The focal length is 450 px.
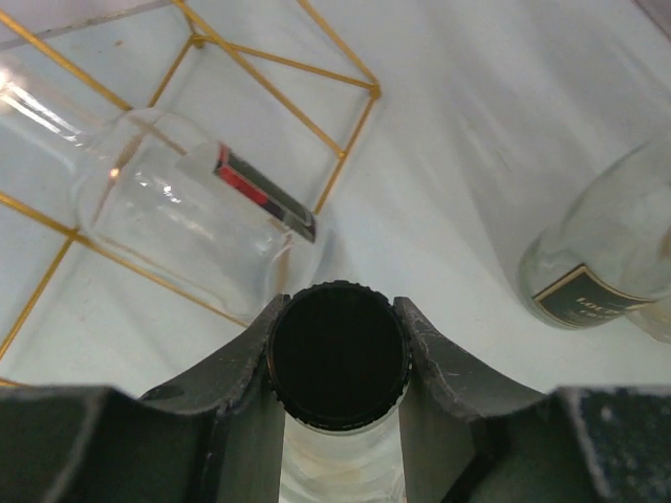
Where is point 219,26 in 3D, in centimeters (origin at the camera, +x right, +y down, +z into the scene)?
(-12.3, -24.0, 48.4)

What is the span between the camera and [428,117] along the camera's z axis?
436mm

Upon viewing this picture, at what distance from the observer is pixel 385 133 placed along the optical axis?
430mm

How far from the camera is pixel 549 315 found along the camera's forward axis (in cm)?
33.8

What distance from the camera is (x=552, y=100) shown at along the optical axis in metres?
0.443

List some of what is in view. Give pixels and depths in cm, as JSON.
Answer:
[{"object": "rack", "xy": [268, 58], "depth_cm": 46.3}, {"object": "black cap", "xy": [338, 354], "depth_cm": 9.5}]

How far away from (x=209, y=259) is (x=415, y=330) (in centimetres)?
18.0

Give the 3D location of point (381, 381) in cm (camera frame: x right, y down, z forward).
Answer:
(1.0, 2.7, 9.4)

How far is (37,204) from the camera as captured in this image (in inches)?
16.00

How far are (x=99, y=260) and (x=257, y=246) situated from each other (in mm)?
190

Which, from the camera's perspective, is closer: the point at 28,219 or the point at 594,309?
the point at 594,309

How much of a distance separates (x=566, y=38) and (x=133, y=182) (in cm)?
46.8

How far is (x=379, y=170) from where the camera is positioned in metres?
0.415

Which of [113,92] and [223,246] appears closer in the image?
[223,246]

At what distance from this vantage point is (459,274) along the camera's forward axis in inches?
14.80

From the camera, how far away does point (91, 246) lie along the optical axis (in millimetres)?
389

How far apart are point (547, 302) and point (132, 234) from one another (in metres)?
0.281
